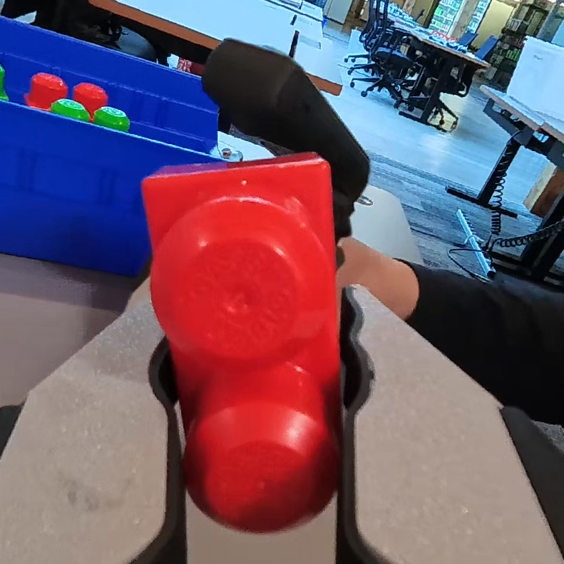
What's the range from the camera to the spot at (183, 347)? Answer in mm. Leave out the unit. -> 89
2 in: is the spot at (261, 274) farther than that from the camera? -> Yep.
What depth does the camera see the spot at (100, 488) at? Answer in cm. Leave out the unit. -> 7.5
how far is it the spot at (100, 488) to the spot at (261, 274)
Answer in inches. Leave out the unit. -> 1.5
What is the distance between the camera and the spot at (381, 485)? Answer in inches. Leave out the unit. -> 3.0
